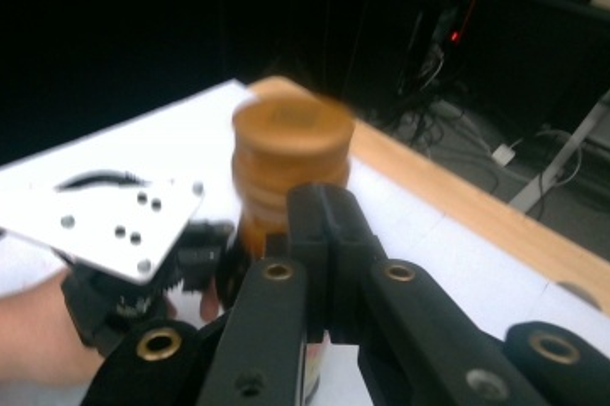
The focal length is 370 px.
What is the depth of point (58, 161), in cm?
45.4
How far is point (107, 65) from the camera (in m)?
0.93
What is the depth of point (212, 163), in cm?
46.7
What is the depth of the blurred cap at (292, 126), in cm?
11.6
